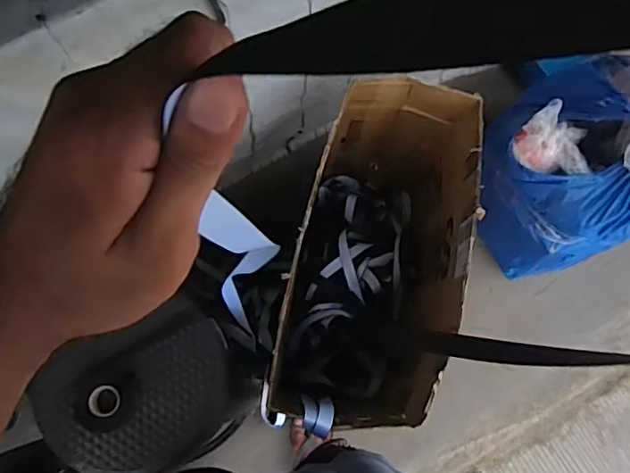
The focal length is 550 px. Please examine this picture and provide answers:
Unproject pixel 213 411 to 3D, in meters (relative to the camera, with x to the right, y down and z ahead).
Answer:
(-0.171, 0.296, 0.928)

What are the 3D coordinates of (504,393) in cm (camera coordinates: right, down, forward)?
(52.9, 43.7, 153.3)

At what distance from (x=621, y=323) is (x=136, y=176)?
1684mm

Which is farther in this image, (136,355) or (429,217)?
(429,217)

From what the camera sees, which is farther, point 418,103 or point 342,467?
point 418,103

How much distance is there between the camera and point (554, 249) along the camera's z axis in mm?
1244

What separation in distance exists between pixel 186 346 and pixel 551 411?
1.172 metres

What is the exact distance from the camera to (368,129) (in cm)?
121.3

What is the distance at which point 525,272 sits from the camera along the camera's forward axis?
139.3 cm

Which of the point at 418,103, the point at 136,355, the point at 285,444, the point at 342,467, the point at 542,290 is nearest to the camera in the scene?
the point at 342,467

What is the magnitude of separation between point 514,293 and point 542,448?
0.477 metres

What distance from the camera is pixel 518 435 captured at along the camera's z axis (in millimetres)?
1575

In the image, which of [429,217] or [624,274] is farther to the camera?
[624,274]

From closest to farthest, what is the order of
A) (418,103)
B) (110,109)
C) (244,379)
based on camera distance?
1. (110,109)
2. (418,103)
3. (244,379)

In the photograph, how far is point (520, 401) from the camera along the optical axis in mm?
1554

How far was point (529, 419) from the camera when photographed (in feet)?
5.160

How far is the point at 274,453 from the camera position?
1395 mm

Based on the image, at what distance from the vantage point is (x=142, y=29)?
669mm

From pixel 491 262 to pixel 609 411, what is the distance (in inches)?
24.31

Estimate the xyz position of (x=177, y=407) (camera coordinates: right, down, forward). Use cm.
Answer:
(-22.6, 28.0, 90.1)

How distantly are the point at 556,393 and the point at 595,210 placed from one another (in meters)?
0.701

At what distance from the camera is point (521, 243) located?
134.7 cm

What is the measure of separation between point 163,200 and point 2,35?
563 mm
